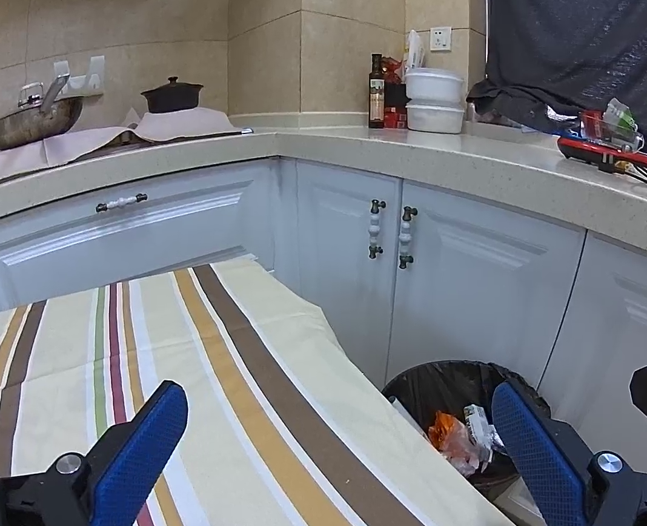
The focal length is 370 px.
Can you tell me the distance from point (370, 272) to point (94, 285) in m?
0.61

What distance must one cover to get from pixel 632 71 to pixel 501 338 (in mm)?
850

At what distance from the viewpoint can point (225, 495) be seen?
0.22 metres

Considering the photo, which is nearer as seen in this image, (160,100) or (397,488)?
(397,488)

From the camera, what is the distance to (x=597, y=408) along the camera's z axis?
1.424 feet

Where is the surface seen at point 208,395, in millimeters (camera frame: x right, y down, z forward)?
(-105, 118, 310)

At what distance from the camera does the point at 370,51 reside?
1.08 m

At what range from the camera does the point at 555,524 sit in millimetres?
58

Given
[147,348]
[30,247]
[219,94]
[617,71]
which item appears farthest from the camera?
[219,94]

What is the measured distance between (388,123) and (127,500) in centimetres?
114.6

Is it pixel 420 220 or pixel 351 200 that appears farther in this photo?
pixel 351 200

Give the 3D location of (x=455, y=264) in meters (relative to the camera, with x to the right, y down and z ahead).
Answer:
(0.225, 0.001, 0.610)

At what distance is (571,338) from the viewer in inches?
18.18

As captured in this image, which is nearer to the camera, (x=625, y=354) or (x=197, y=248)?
(x=625, y=354)

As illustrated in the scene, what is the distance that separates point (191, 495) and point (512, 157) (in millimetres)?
598

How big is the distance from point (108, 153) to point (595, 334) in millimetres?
952

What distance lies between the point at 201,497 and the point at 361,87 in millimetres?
1165

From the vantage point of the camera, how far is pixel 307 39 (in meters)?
0.93

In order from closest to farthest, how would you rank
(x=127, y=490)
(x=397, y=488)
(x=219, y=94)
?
(x=127, y=490) → (x=397, y=488) → (x=219, y=94)

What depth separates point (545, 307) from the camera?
0.49m

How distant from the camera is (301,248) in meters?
0.97

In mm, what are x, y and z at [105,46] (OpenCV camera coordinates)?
(-753, -745, 962)

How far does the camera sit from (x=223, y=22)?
1.20 meters
